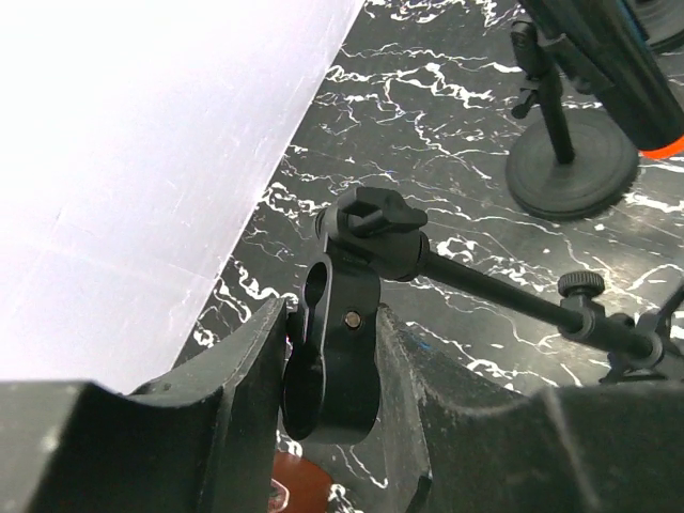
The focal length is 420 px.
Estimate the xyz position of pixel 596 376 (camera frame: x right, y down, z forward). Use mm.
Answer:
(221, 98, 348)

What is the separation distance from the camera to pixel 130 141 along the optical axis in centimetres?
50.5

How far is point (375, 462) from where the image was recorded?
0.43m

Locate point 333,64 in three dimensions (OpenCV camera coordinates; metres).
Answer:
(0.000, -0.309, 0.659)

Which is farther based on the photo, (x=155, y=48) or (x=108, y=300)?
(x=108, y=300)

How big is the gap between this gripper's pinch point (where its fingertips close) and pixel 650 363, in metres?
0.20

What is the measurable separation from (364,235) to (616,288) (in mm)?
326

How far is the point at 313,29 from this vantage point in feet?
2.04

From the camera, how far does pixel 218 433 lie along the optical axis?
0.205ft

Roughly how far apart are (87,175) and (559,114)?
19.41 inches

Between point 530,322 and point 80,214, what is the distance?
1.668ft

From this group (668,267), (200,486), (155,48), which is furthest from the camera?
(155,48)

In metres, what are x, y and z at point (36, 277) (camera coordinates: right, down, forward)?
(-0.347, 0.020, 0.483)

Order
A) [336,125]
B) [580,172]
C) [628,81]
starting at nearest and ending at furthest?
[628,81]
[580,172]
[336,125]

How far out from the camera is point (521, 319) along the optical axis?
1.295ft

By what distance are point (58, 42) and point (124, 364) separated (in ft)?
1.35

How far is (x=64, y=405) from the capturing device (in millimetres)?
33

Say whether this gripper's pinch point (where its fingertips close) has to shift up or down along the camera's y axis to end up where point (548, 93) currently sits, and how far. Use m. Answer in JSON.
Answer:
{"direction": "up", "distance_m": 0.141}

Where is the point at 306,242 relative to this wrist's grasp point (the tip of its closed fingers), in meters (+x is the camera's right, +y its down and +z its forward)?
(-0.036, -0.043, 0.425)

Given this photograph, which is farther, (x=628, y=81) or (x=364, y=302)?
(x=628, y=81)

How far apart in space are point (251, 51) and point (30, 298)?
0.42 m

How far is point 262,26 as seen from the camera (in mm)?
567

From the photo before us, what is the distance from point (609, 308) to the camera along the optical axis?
35.8cm

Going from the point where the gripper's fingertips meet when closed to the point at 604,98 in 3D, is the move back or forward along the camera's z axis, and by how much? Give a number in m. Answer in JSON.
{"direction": "forward", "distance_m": 0.107}

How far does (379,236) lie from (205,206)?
50.8 cm

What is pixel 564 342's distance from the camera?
1.209 feet

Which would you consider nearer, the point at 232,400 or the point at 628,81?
the point at 232,400
